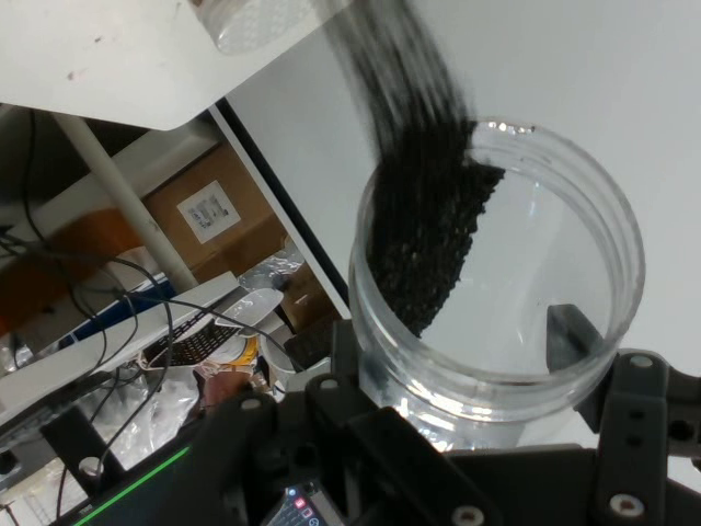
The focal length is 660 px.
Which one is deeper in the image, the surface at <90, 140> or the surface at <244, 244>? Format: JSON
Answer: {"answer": "surface at <244, 244>"}
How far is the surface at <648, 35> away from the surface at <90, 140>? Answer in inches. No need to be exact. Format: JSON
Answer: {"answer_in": 35}
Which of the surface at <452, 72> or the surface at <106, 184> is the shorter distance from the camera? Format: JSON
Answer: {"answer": "surface at <452, 72>"}
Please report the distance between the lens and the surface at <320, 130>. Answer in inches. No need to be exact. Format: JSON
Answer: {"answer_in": 44}
